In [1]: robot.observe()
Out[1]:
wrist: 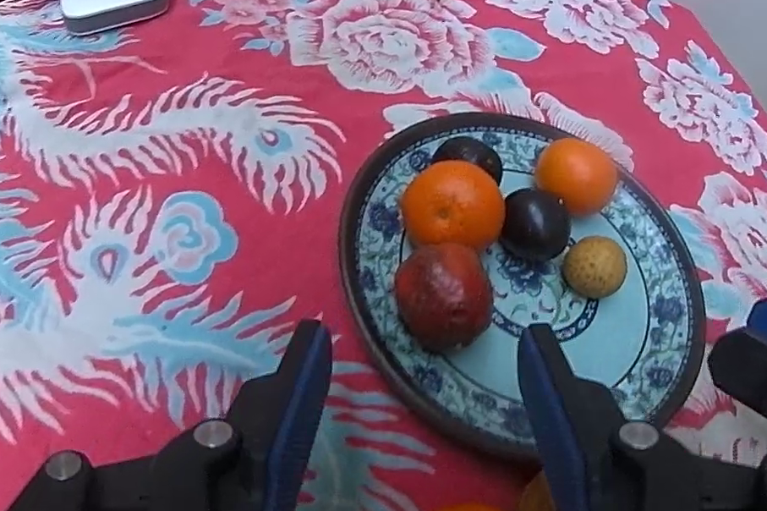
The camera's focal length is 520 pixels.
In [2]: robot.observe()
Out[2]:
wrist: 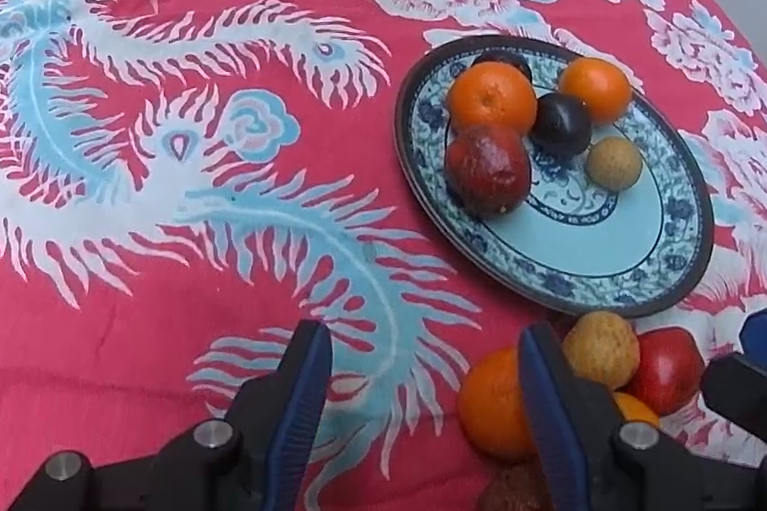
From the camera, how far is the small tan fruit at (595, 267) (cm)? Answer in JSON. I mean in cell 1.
{"answer_cm": 17.7}
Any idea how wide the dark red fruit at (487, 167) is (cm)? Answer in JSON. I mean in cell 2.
{"answer_cm": 2.9}
